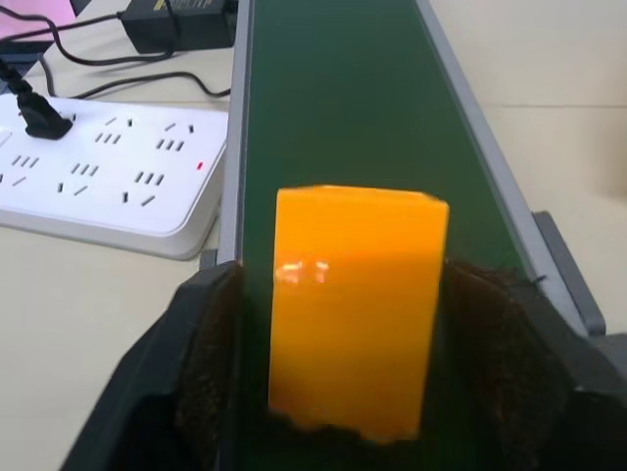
What is the depth value of the yellow-orange block? Give it in millimeters. Number only. -> 86
I need the width of the yellow-orange block. Give it in millimeters. Number only. -> 36
Compute the depth of the white power strip in camera coordinates. Give it in millimeters. Number only. -> 237
Measure longest side of the yellow-orange block. Give it in millimeters. Number only. -> 54
